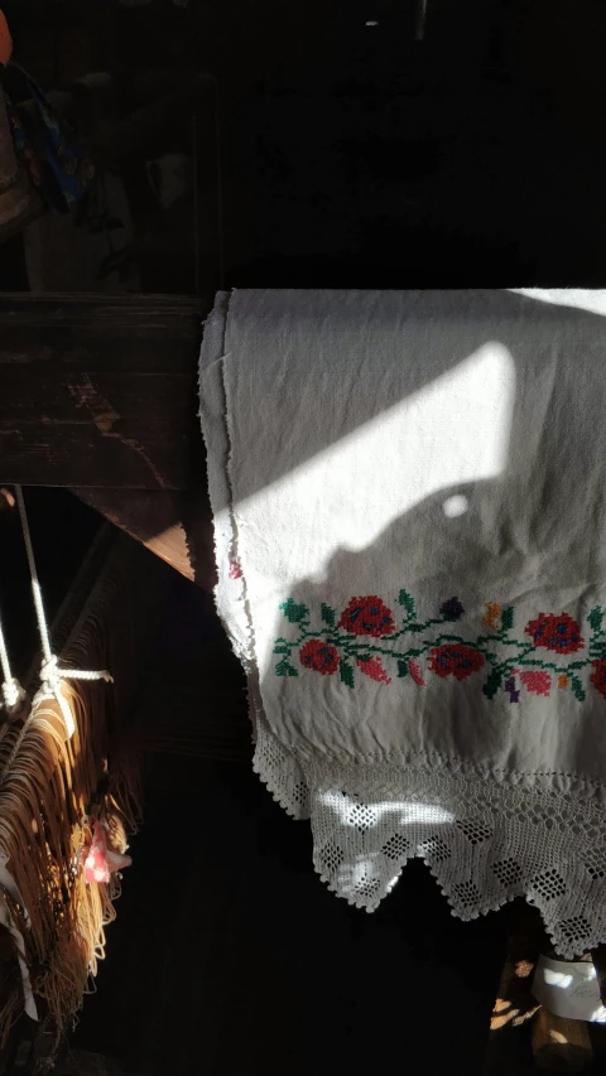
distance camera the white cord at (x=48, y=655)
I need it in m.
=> Around 0.945 m.
